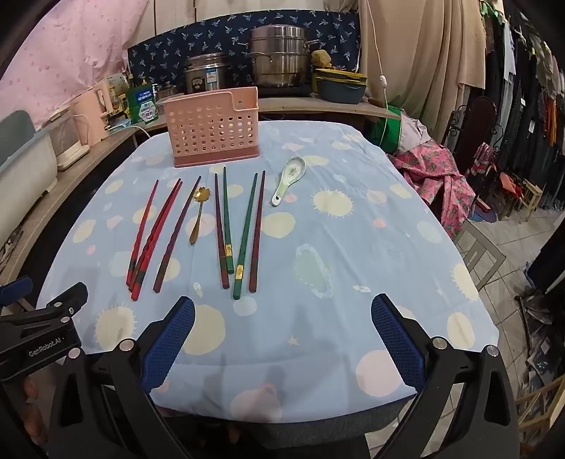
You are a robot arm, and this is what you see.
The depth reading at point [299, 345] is 7 inches.
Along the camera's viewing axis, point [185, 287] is 9 inches out.
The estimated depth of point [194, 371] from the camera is 6 inches.
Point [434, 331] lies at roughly 7 inches from the camera.
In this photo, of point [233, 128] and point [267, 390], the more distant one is point [233, 128].
